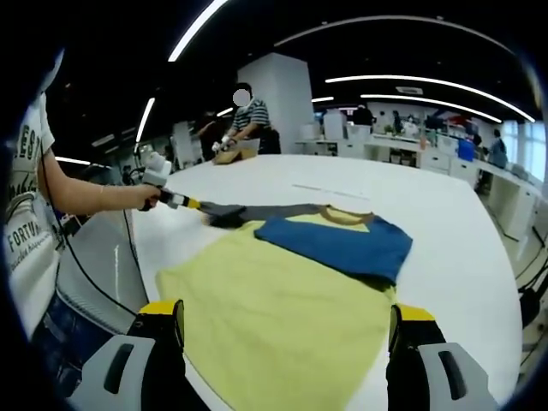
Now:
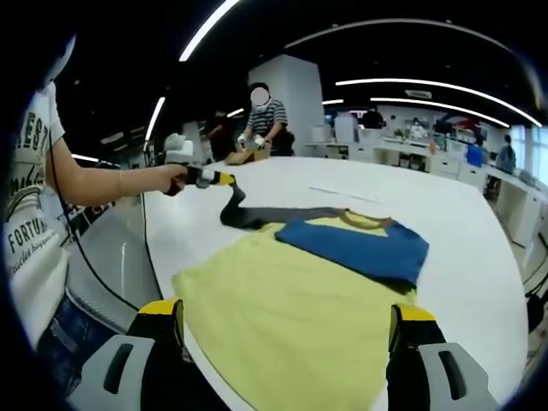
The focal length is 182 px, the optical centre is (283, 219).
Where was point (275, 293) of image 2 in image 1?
[250, 290]
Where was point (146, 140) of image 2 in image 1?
[137, 142]
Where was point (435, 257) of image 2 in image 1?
[419, 252]
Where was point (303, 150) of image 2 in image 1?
[292, 147]
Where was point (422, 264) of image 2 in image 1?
[404, 259]
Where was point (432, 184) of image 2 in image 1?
[421, 179]
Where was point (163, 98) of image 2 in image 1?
[152, 99]
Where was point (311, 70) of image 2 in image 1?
[300, 68]
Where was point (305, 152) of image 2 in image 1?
[294, 150]
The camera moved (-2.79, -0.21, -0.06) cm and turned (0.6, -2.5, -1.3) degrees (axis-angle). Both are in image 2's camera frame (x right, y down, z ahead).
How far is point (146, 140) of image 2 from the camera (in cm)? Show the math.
In image 1: (137, 142)
Lens distortion: too large to triangulate
Estimated depth ~ 356.5 cm
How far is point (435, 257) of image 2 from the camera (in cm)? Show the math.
In image 1: (419, 252)
Lens distortion: too large to triangulate
Estimated depth ~ 25.3 cm
